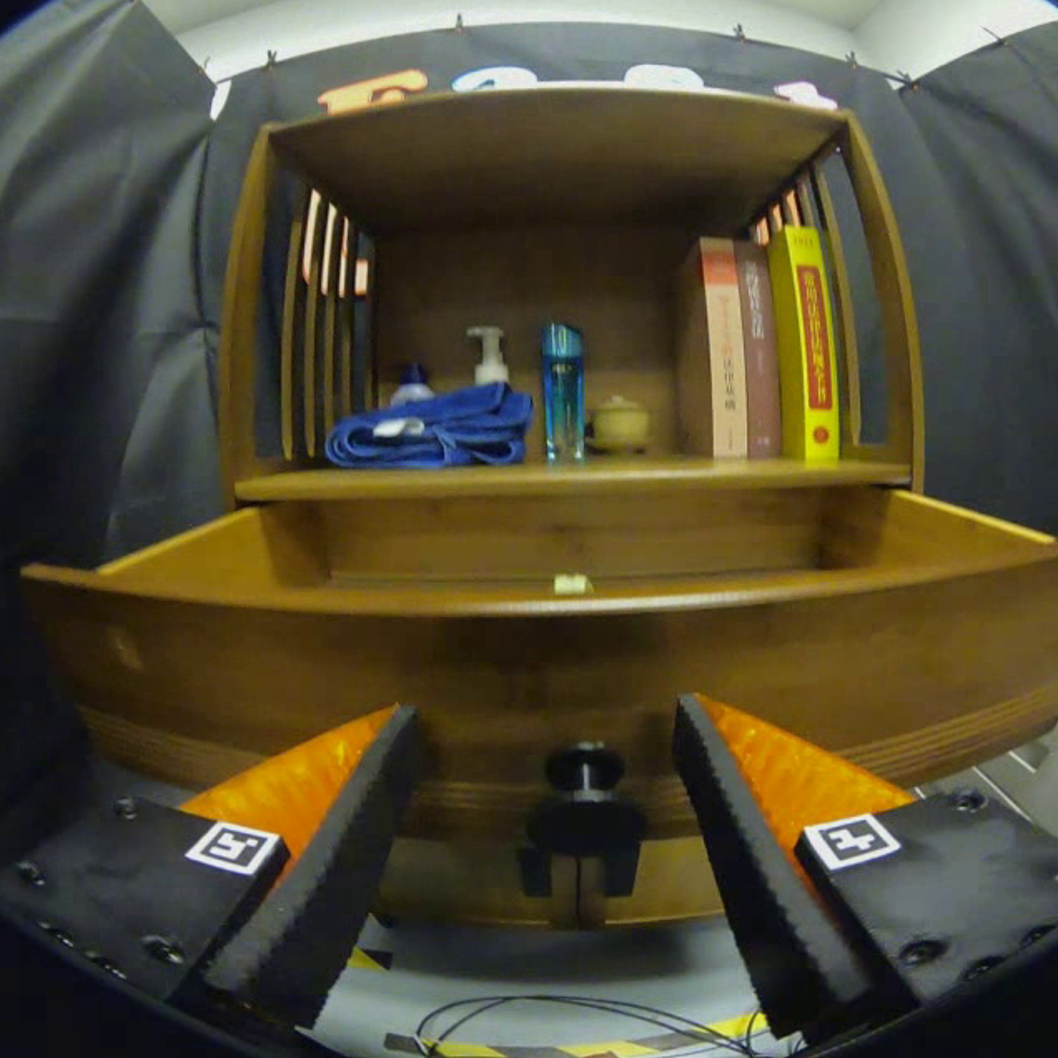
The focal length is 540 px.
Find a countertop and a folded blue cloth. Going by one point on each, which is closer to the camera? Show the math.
Countertop: at (574, 474), depth ≈ 40.1 cm
Folded blue cloth: at (435, 430), depth ≈ 48.7 cm
Compare the depths: 40.1 < 48.7
Answer: countertop
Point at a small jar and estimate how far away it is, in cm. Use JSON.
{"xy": [621, 425], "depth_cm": 64.5}
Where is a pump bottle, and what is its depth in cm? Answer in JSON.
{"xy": [488, 356], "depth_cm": 68.8}
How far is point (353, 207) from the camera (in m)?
0.568
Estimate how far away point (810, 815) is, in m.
0.080
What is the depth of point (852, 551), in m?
0.416
